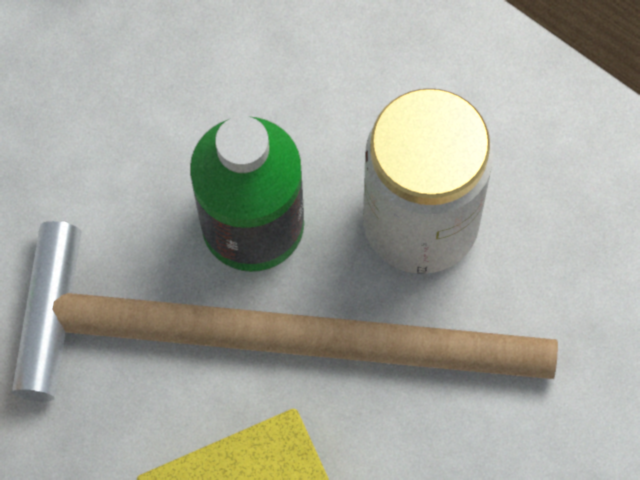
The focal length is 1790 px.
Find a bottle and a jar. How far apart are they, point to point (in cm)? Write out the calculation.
Bottle: pixel (248, 193), depth ≈ 104.4 cm
Jar: pixel (426, 180), depth ≈ 102.1 cm
Offset in the image plane ≈ 10.3 cm
Depth offset = 104.4 - 102.1 = 2.3 cm
Straight-line distance = √(offset in the image plane² + depth offset²) = √(10.3² + 2.3²) = 10.6 cm
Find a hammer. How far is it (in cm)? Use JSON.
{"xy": [238, 329], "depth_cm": 110.2}
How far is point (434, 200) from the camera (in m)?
1.02
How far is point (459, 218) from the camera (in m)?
1.05
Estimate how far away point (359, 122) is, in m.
1.18
